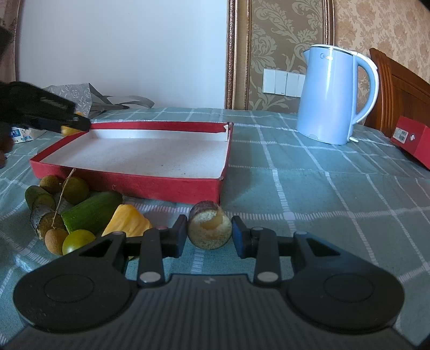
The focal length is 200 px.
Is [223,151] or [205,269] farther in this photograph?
[223,151]

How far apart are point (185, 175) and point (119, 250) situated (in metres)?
0.196

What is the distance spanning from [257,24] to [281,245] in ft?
2.365

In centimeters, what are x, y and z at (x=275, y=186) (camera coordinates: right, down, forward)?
(8.7, 2.1, 25.2)

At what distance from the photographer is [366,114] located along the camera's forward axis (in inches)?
13.68

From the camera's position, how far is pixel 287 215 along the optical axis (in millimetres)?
203

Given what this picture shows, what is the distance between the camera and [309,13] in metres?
0.492

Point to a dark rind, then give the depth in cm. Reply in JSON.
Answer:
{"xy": [209, 229], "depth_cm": 12.8}

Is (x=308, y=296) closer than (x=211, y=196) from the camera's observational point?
Yes

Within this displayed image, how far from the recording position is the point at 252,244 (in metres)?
0.092

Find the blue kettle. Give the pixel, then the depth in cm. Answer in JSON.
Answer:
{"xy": [333, 94], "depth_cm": 36.8}

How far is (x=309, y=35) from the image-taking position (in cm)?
53.8

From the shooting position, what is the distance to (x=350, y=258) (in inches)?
2.21

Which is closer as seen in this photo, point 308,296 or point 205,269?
point 308,296

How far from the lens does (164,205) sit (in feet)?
0.710

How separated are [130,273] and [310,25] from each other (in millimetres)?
842

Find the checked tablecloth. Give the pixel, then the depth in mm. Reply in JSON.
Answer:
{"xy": [309, 194], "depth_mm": 236}

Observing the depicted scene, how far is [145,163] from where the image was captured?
0.962ft

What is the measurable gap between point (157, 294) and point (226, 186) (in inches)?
8.17

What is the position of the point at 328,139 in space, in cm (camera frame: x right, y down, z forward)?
(27.8, -7.4, 40.1)
